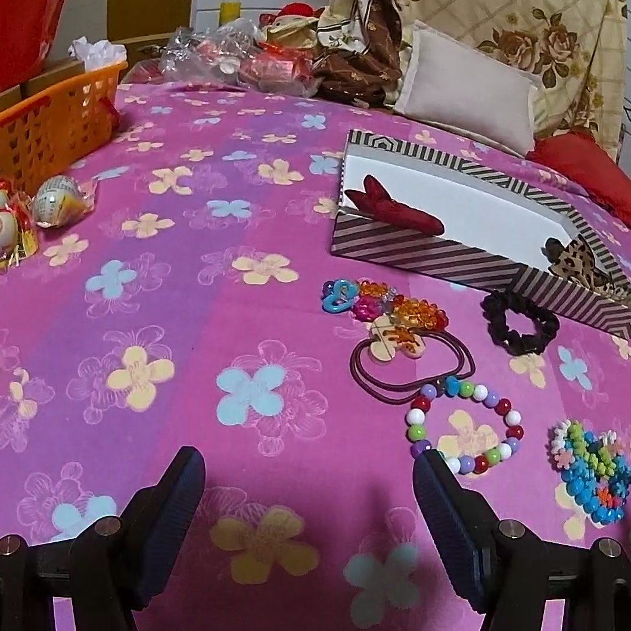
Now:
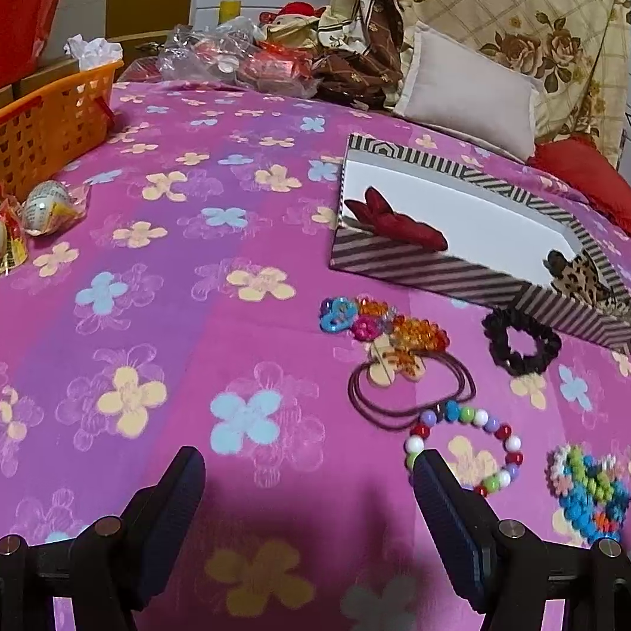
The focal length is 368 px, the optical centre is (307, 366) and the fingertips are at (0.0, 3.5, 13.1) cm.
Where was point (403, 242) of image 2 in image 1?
[401, 227]
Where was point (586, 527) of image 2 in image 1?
[589, 502]
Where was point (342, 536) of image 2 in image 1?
[346, 505]
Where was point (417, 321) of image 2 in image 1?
[417, 301]
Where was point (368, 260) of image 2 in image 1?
[368, 245]
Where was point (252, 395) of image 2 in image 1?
[257, 370]
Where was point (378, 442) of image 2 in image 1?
[380, 414]
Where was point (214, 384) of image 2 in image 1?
[220, 360]
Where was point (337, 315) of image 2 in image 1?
[339, 296]
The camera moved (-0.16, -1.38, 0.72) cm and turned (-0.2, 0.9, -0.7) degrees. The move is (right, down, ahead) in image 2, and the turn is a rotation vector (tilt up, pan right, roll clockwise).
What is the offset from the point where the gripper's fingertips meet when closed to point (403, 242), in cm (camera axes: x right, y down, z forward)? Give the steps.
Match in image 1: (401, 227)
Lens distortion: too large to triangulate
Depth by eye ≈ 23.0 cm
Right of the camera ≈ 6.5 cm
Down from the camera ≈ -8.3 cm
From the fingertips = (right, down, depth) - fingertips = (6.5, -8.3, 23.0) - (0.0, 3.5, 13.1) = (6.5, -11.8, 9.9) cm
If I closed now, would that point be between the fingertips? no
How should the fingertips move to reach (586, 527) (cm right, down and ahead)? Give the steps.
Match in image 1: (589, 502)
Lens distortion: too large to triangulate
Depth by eye ≈ 15.7 cm
Right of the camera ≈ 16.8 cm
Down from the camera ≈ 9.7 cm
From the fingertips = (right, down, depth) - fingertips = (16.8, 9.7, 15.7) - (0.0, 3.5, 13.1) = (16.8, 6.2, 2.6) cm
If I closed now, would that point be between the fingertips? no
